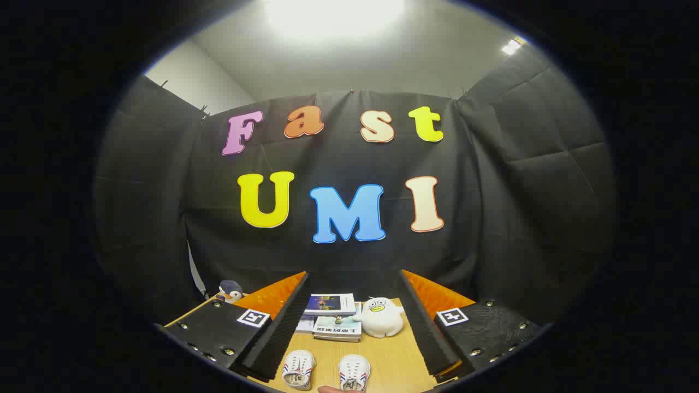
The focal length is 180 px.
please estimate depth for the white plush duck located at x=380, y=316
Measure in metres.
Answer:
approximately 0.469 metres
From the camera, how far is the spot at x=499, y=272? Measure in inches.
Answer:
approximately 22.9 inches
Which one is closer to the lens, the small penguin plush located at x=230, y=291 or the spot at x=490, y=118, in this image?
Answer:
the small penguin plush located at x=230, y=291
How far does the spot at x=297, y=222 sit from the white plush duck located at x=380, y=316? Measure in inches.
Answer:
approximately 24.1 inches
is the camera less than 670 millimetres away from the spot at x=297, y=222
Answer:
no
